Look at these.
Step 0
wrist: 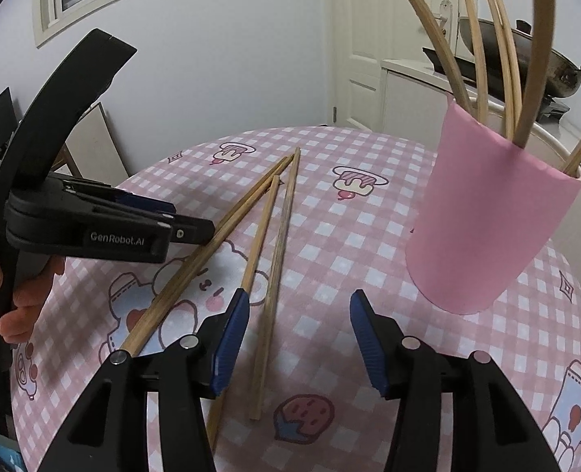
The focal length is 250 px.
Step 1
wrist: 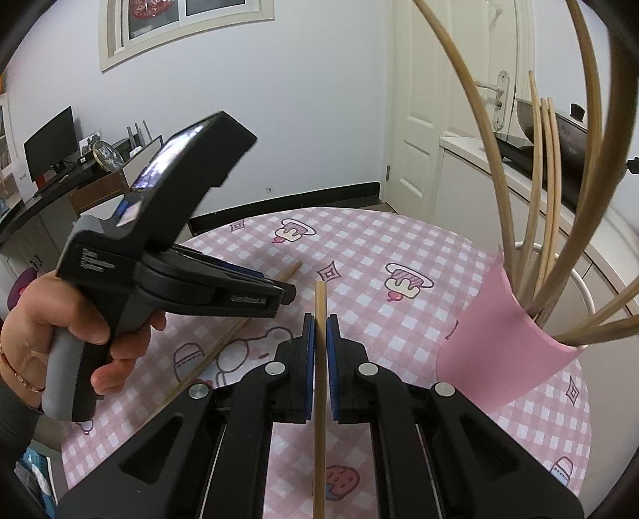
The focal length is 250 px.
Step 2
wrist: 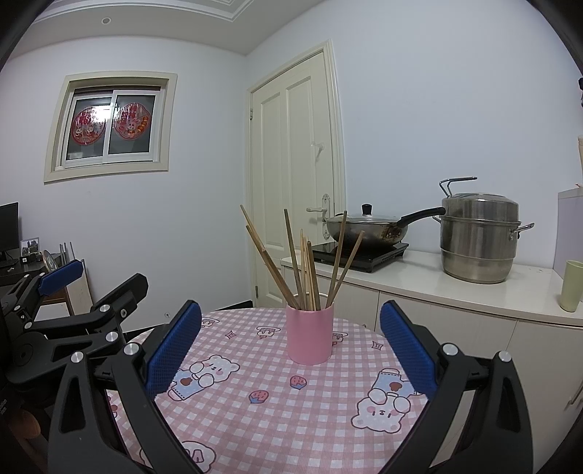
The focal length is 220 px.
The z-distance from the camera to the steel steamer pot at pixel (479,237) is 427 mm.
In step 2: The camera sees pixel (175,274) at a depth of 1541 mm.
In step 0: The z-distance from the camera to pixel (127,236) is 93 mm.
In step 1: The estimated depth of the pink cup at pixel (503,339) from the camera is 93 mm.
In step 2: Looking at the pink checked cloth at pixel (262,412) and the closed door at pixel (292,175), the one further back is the closed door.
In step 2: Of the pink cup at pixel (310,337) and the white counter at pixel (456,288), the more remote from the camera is the white counter.
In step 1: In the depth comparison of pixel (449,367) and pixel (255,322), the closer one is pixel (449,367).
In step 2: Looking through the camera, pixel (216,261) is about 1759 mm away.
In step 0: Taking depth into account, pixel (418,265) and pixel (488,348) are 74 mm apart.
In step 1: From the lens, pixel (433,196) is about 526 mm away.
